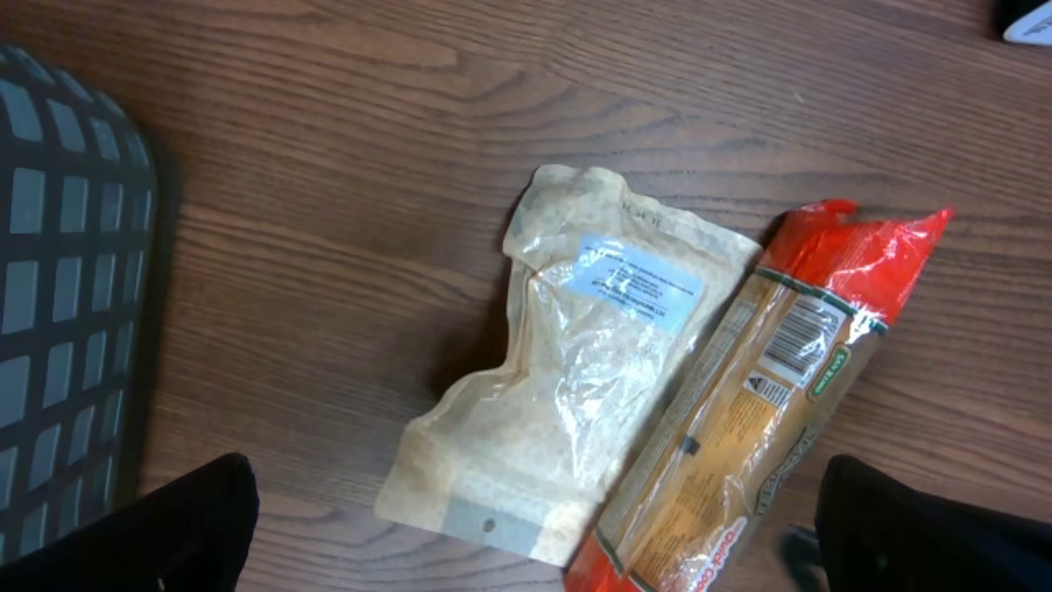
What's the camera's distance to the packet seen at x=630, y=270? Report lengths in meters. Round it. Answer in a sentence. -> Seen from the camera, the packet seen at x=630, y=270 lies at a depth of 0.29 meters.
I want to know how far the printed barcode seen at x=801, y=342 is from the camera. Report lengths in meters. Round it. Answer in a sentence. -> The distance from the camera to the printed barcode seen at x=801, y=342 is 0.27 meters.
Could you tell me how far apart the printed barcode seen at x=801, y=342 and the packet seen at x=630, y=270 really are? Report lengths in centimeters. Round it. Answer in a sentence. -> Between the printed barcode seen at x=801, y=342 and the packet seen at x=630, y=270, the distance is 9 centimeters.
